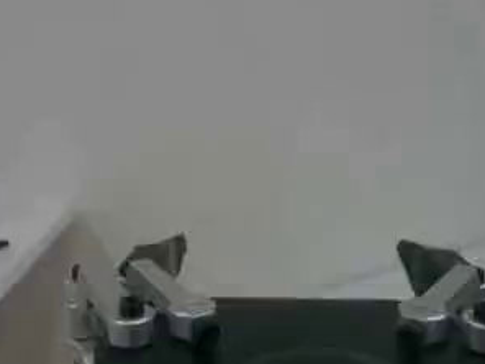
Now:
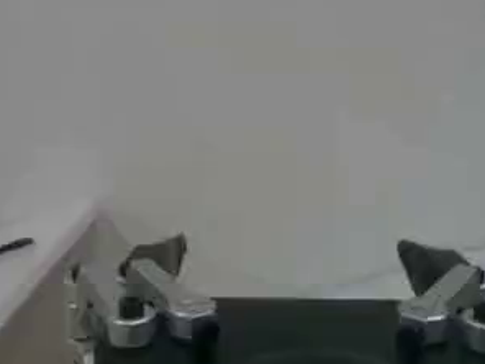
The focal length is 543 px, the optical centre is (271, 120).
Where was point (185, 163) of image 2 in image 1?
[161, 168]
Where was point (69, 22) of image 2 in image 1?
[48, 28]
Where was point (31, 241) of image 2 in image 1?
[7, 242]
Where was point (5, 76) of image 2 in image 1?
out of view
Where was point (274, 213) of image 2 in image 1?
[246, 218]
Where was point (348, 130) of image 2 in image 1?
[319, 139]
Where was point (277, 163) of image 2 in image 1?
[250, 169]
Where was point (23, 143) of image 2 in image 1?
[1, 146]
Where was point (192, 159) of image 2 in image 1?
[167, 165]
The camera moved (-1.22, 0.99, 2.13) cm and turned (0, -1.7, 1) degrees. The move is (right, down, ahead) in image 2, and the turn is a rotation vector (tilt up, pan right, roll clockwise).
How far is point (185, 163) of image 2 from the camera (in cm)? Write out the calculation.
In image 1: (161, 168)
Lens distortion: small
Without the rotation = (161, 168) rotated by (0, 1.7, -1) degrees = (179, 169)
Disparity in x = 179 - 185 = -6 px, too small to triangulate
Estimated depth: about 68.9 cm
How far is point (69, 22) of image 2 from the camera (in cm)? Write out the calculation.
In image 1: (48, 28)
Lens distortion: small
Without the rotation = (48, 28) rotated by (0, 1.7, -1) degrees = (65, 33)
Disparity in y = 33 - 22 = 11 px
Pixels from centre = 33 - 120 = -87 px
Depth = (focal length * move down - pixels from centre * move ahead) / disparity = (543 * 0.99 - (-87) * 2.13) / 11 = (537.57 - (-185.31)) / 11 = 722.88 / 11 = 65.7 cm
